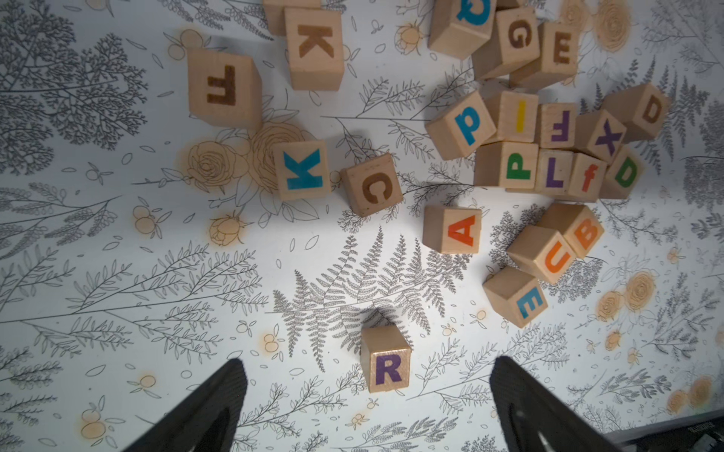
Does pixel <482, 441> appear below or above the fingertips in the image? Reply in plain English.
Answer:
Pixel <482, 441> appears below the fingertips in the image.
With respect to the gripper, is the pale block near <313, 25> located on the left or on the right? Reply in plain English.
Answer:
Relative to the gripper, the pale block near <313, 25> is on the left.
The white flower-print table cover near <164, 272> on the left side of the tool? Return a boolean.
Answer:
true
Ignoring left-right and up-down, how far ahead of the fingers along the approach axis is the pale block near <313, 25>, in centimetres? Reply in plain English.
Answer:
The fingertips would draw even with the pale block near <313, 25> after a forward move of 10.4cm.
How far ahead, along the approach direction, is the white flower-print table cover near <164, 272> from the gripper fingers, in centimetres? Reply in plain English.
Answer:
The approach depth from the fingertips to the white flower-print table cover near <164, 272> is about 6.9cm.
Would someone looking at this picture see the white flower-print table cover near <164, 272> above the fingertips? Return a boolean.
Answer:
True.
